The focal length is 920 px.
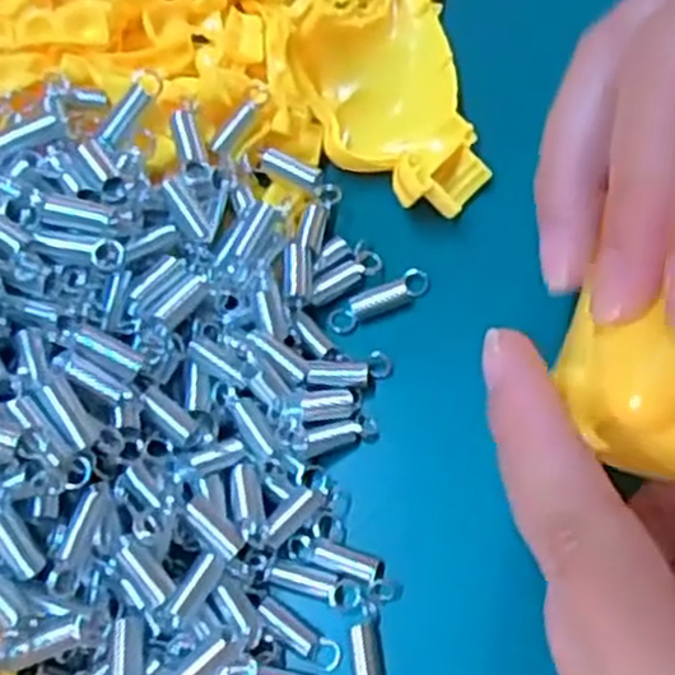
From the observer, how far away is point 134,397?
0.715ft

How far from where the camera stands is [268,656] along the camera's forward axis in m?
0.217

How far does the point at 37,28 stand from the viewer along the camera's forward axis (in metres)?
0.247

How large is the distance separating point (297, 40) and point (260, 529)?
12.5 centimetres

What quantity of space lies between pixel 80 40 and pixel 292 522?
138 millimetres

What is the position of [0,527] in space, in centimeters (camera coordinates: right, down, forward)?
(-6.8, 3.9, 19.6)

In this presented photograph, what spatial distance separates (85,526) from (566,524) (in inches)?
4.05

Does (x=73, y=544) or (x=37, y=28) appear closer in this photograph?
(x=73, y=544)

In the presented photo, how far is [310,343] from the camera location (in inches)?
9.44

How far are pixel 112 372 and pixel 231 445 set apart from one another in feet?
0.107

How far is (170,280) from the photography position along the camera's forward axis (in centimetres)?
22.7

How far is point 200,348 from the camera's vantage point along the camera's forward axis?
0.751 ft

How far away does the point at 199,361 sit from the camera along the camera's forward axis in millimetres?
228

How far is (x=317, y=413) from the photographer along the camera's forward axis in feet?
0.752

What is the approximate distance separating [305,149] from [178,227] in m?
0.047

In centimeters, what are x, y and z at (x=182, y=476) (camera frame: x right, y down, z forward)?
(-3.6, 3.2, 22.0)

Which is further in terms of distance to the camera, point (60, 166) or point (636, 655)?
point (60, 166)

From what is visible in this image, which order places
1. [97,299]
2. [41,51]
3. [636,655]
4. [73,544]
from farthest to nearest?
[41,51] → [97,299] → [73,544] → [636,655]

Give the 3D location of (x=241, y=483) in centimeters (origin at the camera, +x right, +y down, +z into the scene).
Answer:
(-2.3, 3.5, 22.4)

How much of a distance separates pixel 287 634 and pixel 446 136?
13.8 cm

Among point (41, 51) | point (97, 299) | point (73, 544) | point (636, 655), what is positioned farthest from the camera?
point (41, 51)

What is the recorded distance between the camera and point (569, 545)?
16.5 centimetres

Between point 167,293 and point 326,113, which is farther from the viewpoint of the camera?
point 326,113
